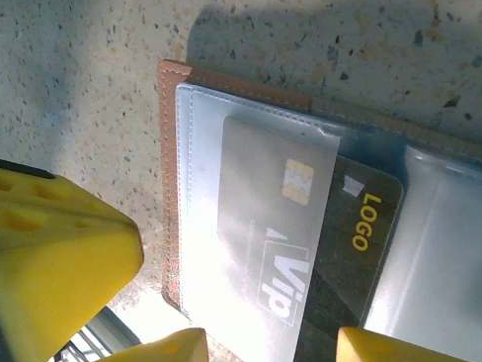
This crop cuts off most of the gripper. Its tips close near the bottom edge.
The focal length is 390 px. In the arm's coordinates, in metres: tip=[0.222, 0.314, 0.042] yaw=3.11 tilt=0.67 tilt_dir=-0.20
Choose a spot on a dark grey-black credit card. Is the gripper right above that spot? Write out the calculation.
Dark grey-black credit card: at (344, 290)
Spot straight below the gripper: (319, 304)
Gap right in the image ~ 0.008 m
Gap up in the image ~ 0.008 m
Image right, in the arm's axes = (cos(yaw), sin(yaw)) = (cos(3.11), sin(3.11)) = (-1.000, 0.032)
Image up, in the arm's axes = (-sin(yaw), cos(yaw)) = (-0.032, -1.000)
Move = gap right * image right + gap up * image up = 0.008 * (-1.000, 0.032) + 0.008 * (-0.032, -1.000) = (-0.008, -0.008) m
Target = tip + move = (0.222, 0.314) + (-0.008, -0.008) = (0.214, 0.306) m
Distance to move = sqrt((-0.008)**2 + (-0.008)**2) = 0.011 m
Lined up (within 0.02 m)? 0.011 < 0.02, so yes
